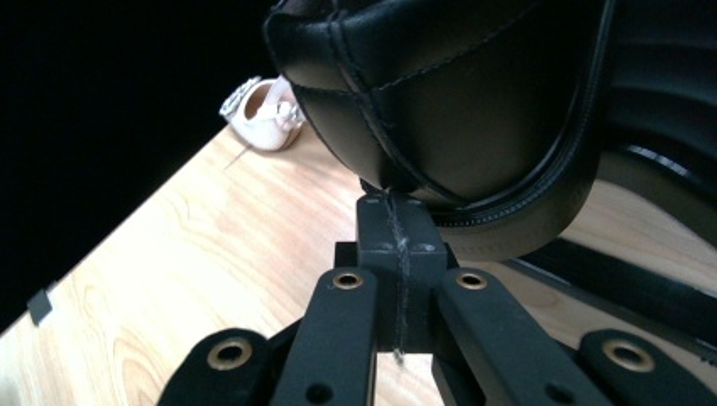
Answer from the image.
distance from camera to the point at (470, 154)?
3.5 in.
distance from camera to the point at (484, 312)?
2.5 in.
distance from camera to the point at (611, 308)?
7.7 in.
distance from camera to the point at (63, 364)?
12.9 in.
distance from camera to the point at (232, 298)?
11.9 in.
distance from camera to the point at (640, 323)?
7.4 in.
